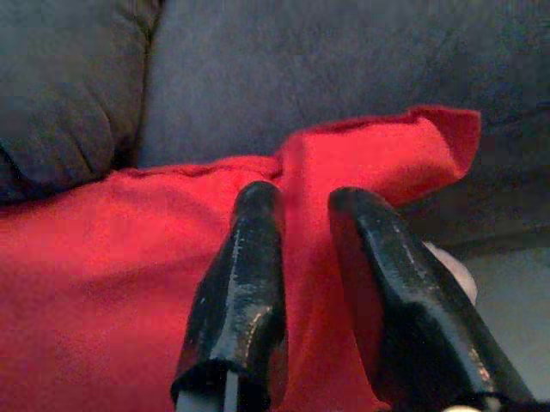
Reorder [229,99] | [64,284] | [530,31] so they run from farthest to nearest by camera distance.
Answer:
[229,99], [530,31], [64,284]

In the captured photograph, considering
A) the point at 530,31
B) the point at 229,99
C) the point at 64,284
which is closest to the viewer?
the point at 64,284

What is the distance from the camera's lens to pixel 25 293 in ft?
0.49

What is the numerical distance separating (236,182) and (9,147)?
4.81 inches

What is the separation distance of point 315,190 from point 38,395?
0.455 ft

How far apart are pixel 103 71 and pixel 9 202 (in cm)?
9.8

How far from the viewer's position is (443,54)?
0.605ft

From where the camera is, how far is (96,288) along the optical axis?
0.457ft

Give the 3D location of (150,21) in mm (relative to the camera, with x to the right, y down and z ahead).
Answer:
(-103, -148, 286)

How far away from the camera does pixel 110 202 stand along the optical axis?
0.597ft

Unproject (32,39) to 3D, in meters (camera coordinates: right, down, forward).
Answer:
(-0.139, -0.092, 0.197)

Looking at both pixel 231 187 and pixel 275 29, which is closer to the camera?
pixel 231 187

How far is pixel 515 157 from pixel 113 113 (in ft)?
0.81

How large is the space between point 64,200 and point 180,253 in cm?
10.8

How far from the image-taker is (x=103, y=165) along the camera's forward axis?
22.1cm

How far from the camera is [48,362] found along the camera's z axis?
13.7cm

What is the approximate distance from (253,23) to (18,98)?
0.15 m

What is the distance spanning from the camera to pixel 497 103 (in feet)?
0.59

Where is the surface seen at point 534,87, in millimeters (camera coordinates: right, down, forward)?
(132, -57, 175)

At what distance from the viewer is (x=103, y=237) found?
0.16m

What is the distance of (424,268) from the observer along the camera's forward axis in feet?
0.20

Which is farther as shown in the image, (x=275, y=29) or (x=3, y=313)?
(x=275, y=29)

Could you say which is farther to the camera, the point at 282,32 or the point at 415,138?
the point at 282,32
